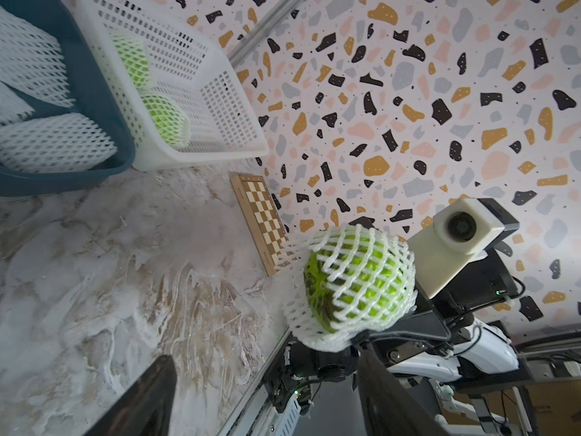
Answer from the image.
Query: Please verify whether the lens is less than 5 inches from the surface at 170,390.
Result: yes
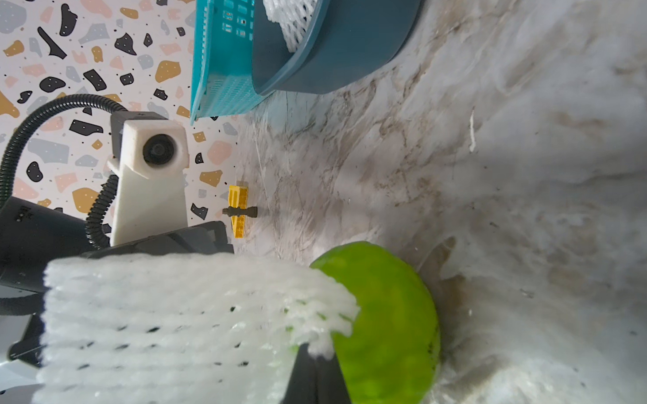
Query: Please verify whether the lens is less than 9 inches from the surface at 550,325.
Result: yes
